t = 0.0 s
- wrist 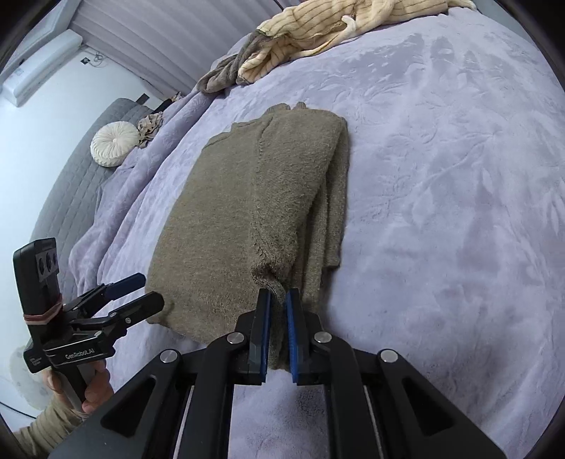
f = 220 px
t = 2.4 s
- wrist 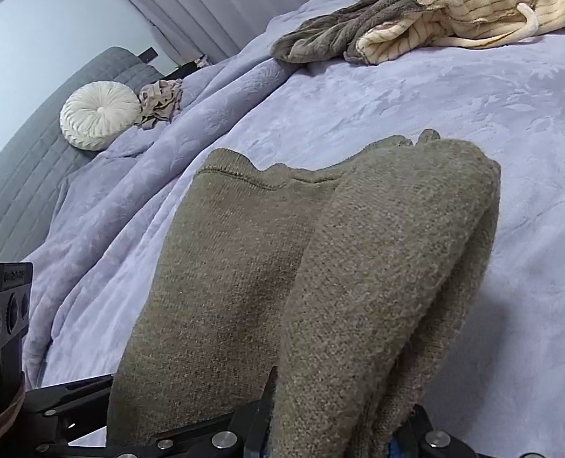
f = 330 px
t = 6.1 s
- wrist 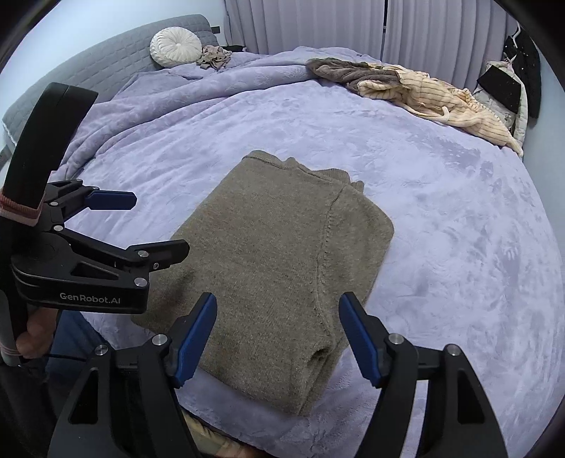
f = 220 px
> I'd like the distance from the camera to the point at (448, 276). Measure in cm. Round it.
~20 cm.
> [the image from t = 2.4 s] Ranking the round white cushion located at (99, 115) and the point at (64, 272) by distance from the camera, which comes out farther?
The round white cushion located at (99, 115).
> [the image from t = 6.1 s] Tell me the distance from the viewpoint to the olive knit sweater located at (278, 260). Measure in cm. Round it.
~20 cm.
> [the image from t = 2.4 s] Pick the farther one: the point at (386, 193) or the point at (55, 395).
The point at (55, 395).
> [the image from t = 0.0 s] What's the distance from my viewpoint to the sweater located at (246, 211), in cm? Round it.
~17 cm.
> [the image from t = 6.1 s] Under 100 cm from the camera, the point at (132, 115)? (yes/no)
Yes.
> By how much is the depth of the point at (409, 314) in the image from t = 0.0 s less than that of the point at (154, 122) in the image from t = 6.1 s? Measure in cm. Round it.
39 cm.
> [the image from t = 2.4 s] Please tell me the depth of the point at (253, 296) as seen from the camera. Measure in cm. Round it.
~16 cm.
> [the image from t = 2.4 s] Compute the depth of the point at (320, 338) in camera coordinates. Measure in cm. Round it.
~9 cm.
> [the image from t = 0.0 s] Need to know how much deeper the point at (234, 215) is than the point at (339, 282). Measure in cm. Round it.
~4 cm.
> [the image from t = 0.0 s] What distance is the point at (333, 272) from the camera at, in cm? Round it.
~15 cm.
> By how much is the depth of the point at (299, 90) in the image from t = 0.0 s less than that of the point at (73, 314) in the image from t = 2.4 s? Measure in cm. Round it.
31 cm.
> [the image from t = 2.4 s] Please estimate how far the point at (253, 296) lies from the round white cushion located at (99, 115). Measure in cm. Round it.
~141 cm.
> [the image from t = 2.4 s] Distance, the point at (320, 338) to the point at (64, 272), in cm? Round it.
~73 cm.
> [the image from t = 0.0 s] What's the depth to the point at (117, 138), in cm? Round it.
~103 cm.
